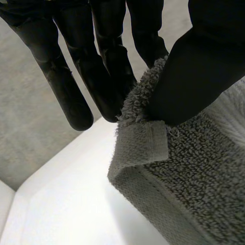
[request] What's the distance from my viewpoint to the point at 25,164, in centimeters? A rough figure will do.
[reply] Maybe 62 centimeters.
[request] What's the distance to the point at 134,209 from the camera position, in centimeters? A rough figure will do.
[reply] The point at 134,209 sits about 24 centimeters away.
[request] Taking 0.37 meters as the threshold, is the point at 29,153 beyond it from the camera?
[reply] yes
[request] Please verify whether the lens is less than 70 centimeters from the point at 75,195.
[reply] yes
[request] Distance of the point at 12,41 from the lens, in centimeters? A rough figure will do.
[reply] 55 centimeters.
